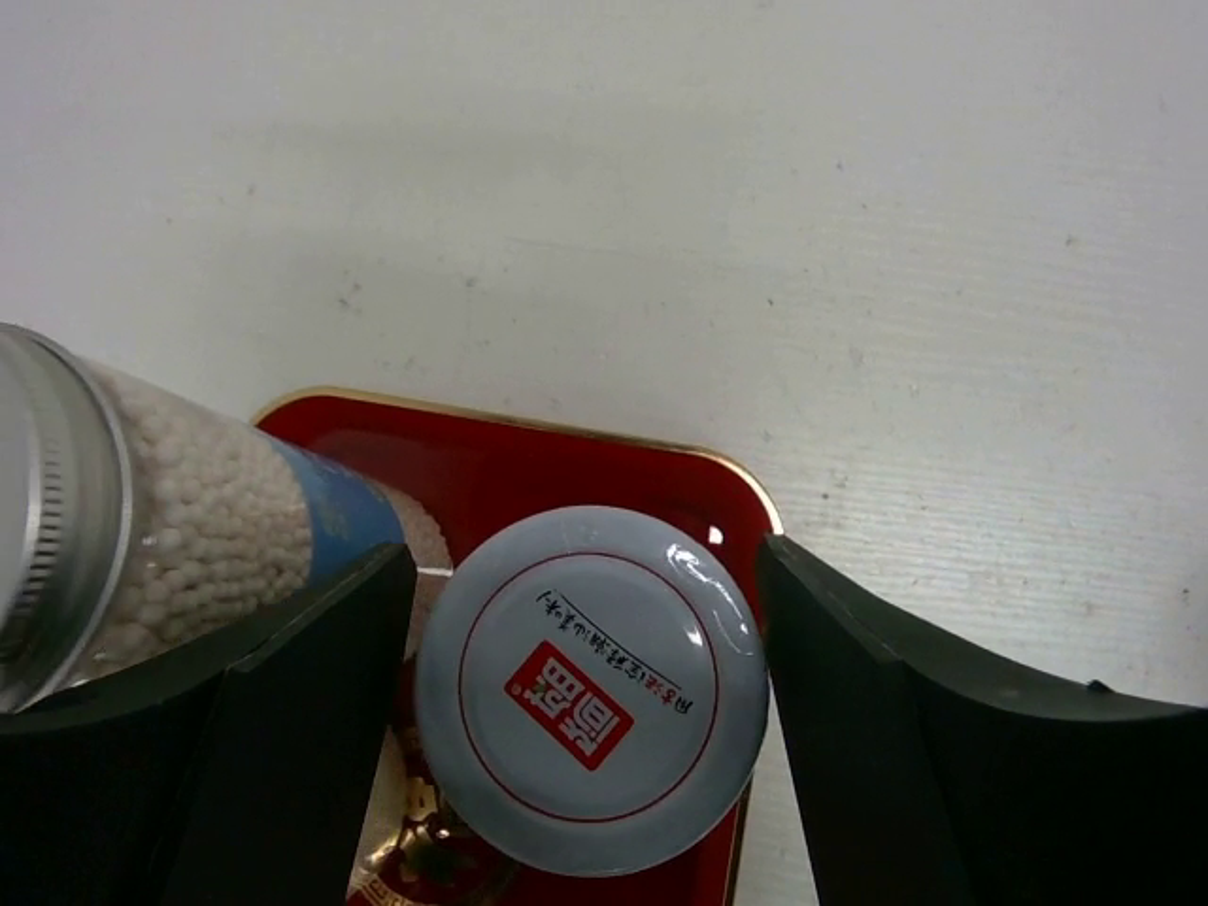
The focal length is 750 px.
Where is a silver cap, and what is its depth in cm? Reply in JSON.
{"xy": [65, 461], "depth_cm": 8.7}
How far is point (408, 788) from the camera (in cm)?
21.6
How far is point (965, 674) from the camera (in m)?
0.078
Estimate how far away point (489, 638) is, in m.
0.126
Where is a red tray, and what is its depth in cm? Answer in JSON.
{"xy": [484, 470], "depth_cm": 23.2}
